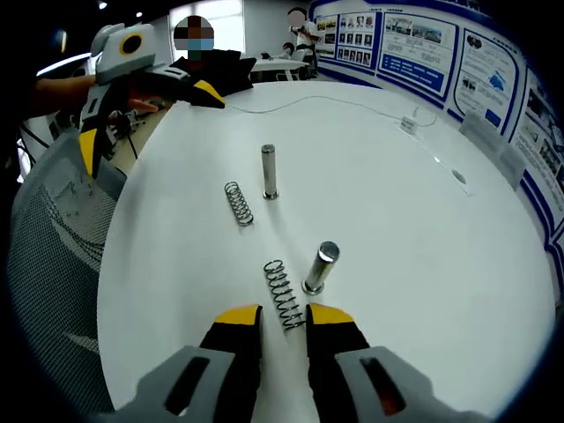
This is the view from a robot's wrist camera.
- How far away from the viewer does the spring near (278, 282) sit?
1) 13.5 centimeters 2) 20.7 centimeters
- 1
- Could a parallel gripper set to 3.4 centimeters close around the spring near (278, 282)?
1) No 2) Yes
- 2
